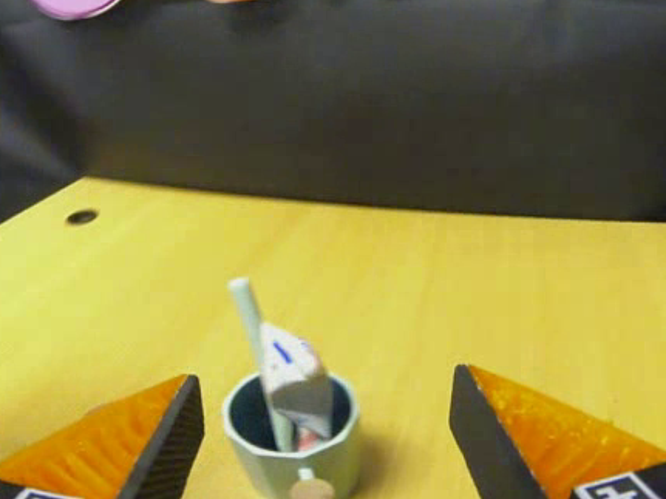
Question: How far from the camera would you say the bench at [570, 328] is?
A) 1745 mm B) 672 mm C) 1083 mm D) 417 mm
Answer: D

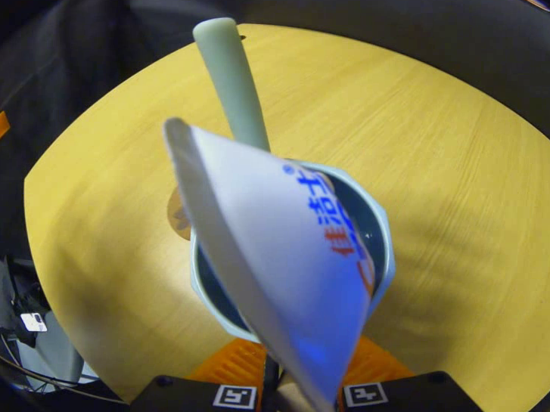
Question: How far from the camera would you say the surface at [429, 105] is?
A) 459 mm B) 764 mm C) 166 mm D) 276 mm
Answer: D

